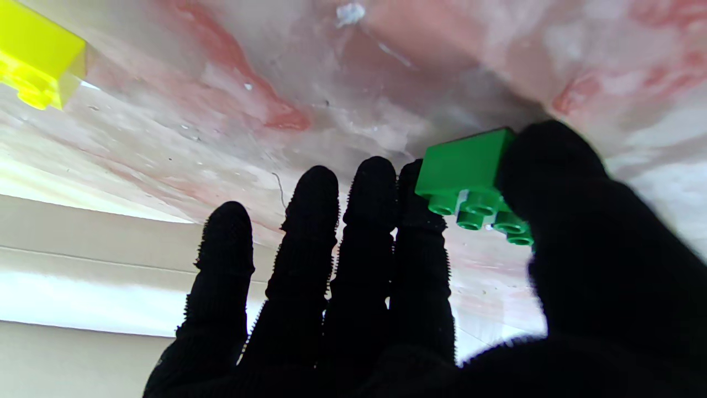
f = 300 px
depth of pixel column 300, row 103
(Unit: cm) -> Roughly 11.4cm
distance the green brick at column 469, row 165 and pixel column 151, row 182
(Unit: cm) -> Roughly 29.0cm
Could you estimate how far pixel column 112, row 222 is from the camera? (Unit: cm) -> Roughly 38.4cm
